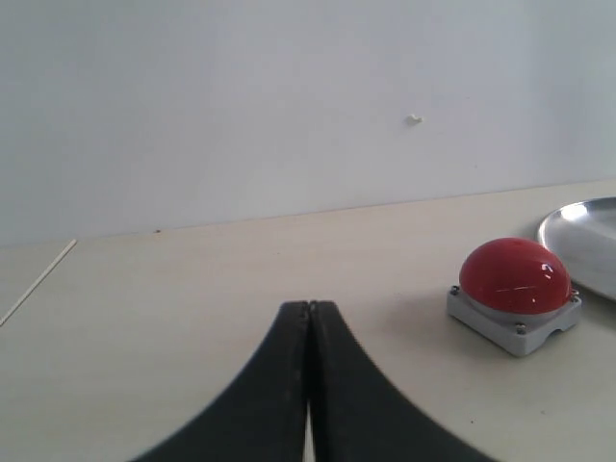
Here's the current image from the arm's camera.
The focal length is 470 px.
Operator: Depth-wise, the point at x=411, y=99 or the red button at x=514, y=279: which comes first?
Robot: the red button at x=514, y=279
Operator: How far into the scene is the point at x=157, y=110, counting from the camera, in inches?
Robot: 24.8 in
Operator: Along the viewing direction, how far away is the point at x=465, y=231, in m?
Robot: 0.610 m
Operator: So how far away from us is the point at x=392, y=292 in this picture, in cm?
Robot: 50.6 cm
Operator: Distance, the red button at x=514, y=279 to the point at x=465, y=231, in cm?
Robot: 21.5 cm
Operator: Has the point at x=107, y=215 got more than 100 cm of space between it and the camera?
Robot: no
